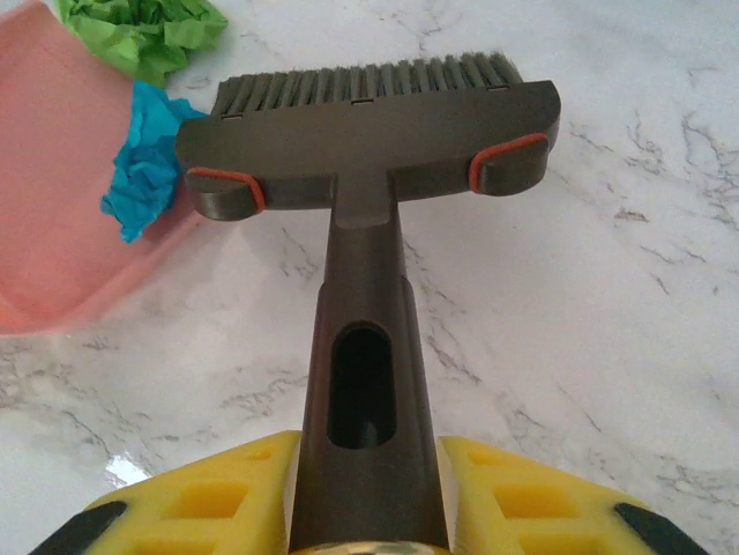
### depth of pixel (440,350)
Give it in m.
0.20 m.

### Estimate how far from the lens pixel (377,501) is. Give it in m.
0.07 m.

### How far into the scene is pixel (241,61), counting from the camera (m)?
0.24 m.

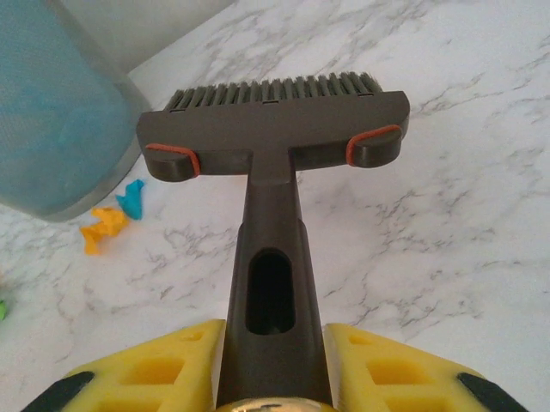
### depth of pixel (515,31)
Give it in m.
0.27 m.

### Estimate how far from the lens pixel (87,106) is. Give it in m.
0.34 m.

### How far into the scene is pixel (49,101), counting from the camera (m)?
0.31 m.

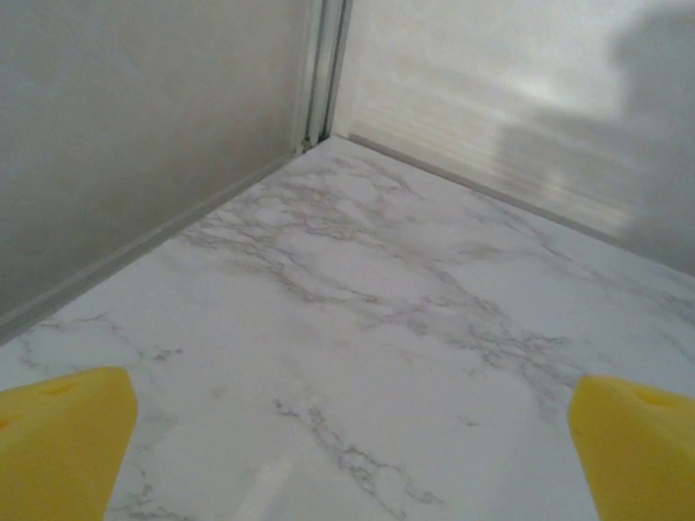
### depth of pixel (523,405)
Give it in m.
0.26 m.

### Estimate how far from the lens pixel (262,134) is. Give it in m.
0.48 m.

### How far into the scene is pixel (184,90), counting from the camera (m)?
0.35 m.

